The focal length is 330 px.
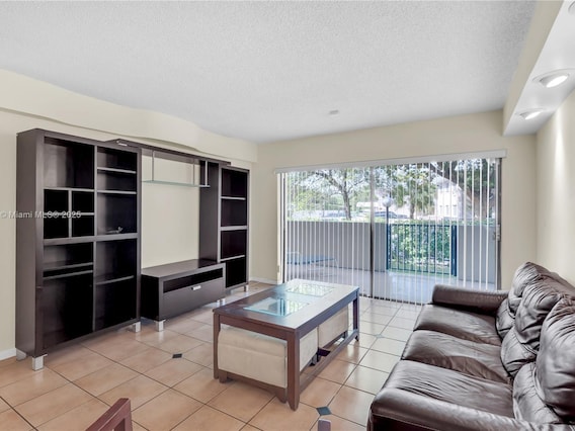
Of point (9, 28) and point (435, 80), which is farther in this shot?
point (435, 80)

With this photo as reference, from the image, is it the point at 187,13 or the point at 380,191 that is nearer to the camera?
the point at 187,13

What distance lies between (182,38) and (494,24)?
6.88 feet

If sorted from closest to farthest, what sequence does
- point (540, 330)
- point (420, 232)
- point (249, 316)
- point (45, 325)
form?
point (540, 330)
point (249, 316)
point (45, 325)
point (420, 232)

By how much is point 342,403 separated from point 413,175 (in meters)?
3.28

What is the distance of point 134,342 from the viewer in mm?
3245

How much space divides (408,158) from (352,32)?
8.73 ft

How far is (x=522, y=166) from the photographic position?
394cm

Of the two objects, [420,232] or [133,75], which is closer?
[133,75]

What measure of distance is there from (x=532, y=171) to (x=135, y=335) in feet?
15.9

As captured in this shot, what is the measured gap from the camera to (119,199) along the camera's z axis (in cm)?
367

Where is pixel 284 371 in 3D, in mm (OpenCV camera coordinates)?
(-20, 1075, 2239)

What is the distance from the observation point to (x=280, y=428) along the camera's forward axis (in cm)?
201

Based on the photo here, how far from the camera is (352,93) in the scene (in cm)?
339

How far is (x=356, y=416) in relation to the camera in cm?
215

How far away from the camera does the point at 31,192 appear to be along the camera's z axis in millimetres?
2691

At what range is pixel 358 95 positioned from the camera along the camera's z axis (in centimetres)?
345

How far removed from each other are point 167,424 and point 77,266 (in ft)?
6.24

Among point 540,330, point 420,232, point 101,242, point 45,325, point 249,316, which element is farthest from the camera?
point 420,232

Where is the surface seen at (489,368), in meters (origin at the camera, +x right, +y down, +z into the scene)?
(1.20, 0.91, 1.98)

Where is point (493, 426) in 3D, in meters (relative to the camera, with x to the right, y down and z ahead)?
(0.75, 0.78, 1.23)

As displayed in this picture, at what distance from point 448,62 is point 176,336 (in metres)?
3.63

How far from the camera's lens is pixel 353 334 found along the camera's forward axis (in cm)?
333
